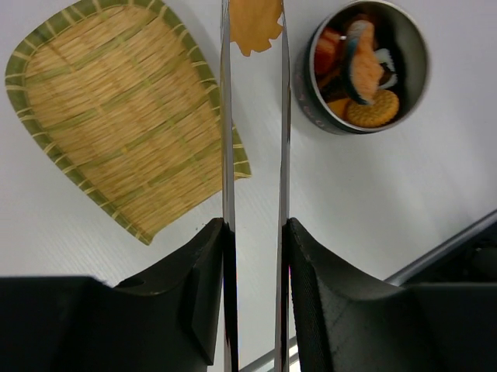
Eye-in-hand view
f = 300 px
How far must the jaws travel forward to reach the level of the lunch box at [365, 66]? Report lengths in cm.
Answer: 17.7
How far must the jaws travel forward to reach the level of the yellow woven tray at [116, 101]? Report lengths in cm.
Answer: 17.4
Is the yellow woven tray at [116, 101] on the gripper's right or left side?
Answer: left
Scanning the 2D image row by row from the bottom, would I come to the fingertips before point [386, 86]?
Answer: yes
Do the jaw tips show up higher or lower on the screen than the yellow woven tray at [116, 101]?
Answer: lower
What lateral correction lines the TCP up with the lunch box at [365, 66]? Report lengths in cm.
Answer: right by 9.9
